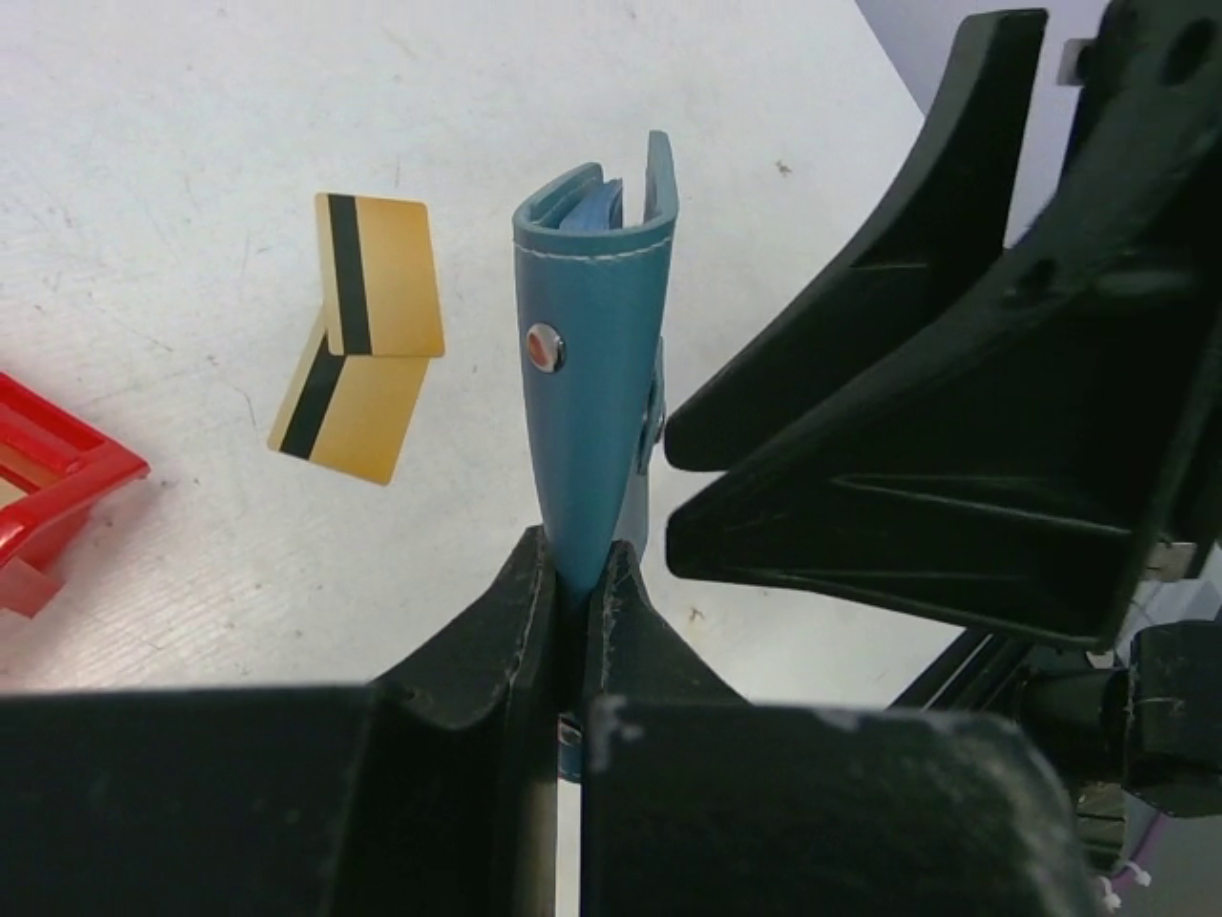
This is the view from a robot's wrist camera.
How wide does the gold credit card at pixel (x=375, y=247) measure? 5.3 centimetres.
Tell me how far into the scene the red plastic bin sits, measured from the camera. 24.8 centimetres.
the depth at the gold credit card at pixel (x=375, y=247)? 36.5 centimetres.
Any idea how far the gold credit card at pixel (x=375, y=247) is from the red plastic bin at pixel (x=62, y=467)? 17.3 centimetres.
